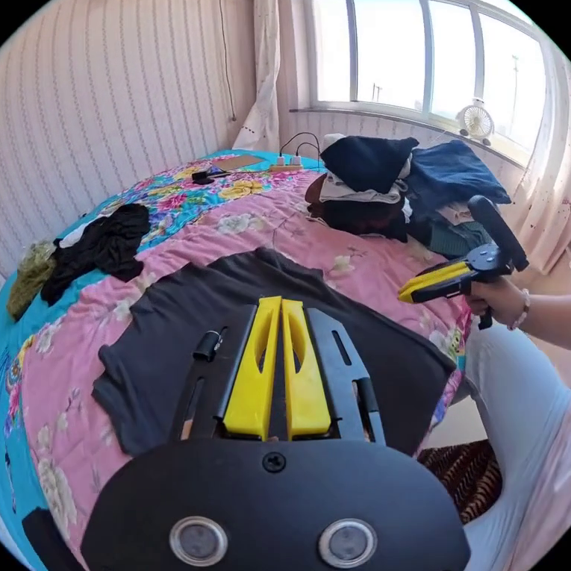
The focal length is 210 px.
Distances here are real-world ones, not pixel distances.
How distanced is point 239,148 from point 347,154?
151.9cm

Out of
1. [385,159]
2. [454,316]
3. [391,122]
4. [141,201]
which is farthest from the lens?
[391,122]

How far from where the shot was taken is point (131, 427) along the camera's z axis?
245mm

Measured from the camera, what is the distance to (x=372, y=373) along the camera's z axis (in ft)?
1.017

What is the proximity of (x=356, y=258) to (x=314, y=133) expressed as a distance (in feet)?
5.598

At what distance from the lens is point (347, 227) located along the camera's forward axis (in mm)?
601

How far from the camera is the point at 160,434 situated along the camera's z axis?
0.245 metres

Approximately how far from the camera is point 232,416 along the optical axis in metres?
0.059

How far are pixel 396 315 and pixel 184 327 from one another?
0.441 metres

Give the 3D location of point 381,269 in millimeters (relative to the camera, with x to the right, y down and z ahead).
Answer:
(234, -40, 480)

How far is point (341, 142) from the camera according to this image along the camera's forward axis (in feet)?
1.727

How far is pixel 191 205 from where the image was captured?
0.844 meters

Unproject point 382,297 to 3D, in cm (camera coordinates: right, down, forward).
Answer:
(21.0, 2.4, 42.6)

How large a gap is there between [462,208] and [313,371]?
0.634 metres

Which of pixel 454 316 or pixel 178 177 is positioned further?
pixel 178 177

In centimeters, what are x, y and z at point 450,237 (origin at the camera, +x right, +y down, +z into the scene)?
(48.3, -14.7, 49.7)

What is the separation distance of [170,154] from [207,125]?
0.420 m

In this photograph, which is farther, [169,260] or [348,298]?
[169,260]

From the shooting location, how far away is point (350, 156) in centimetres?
52.4

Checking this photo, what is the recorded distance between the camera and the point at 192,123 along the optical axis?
1370 mm

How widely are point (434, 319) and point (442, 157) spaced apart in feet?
1.658

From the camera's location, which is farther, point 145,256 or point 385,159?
point 145,256

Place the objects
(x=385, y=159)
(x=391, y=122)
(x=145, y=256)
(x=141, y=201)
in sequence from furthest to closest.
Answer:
(x=391, y=122) → (x=141, y=201) → (x=145, y=256) → (x=385, y=159)
